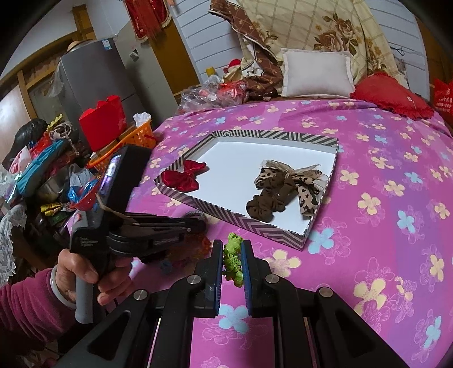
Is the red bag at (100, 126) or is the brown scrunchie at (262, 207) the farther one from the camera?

red bag

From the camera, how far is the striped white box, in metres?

0.387

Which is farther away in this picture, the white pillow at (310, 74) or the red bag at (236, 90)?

red bag

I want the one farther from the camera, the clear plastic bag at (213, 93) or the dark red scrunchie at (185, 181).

clear plastic bag

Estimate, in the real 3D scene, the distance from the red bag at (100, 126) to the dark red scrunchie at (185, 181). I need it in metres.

0.468

